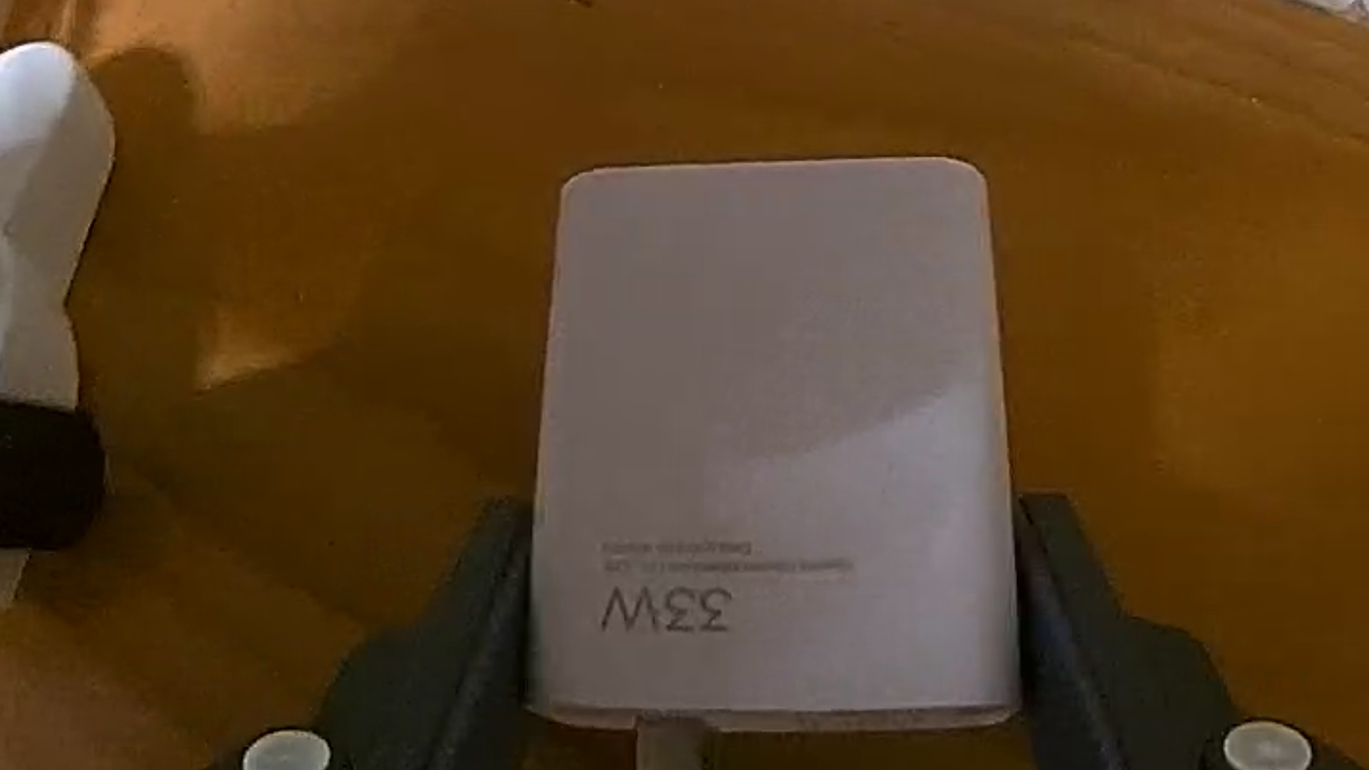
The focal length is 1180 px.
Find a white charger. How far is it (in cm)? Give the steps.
Position in the image: (778, 395)
Opposite edges: (536, 523), (1010, 504)
Size in the image = √((1010 − 536)² + (523 − 504)²) = 474 px
Physical size ≈ 4.3 cm
Depth = focal length × physical size / size in the image = 1180 × 4.3 / 474 = 10.7 cm
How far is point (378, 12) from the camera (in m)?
0.17
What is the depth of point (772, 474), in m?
0.10
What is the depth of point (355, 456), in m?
0.14
